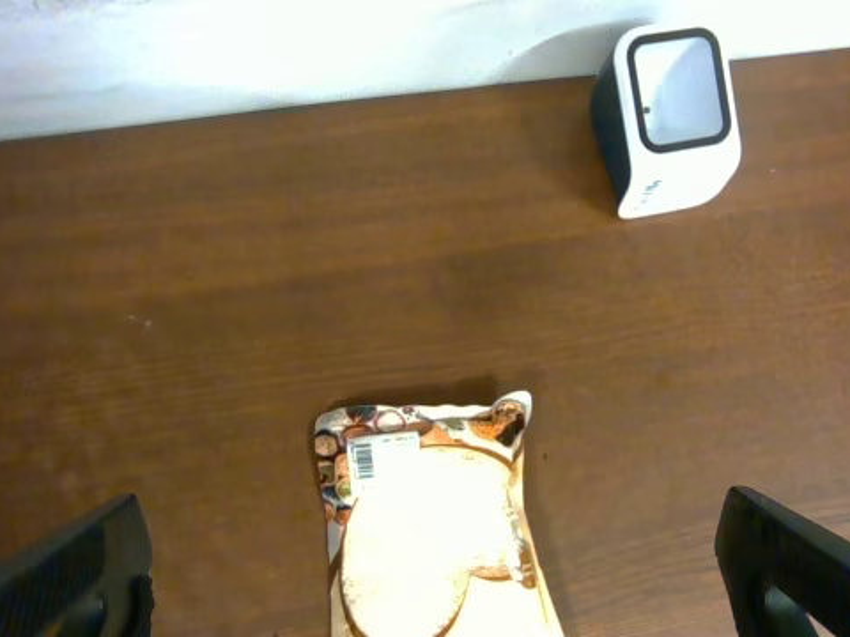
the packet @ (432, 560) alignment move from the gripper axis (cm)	left: 0.3 / down: 23.3
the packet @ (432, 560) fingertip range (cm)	30.5
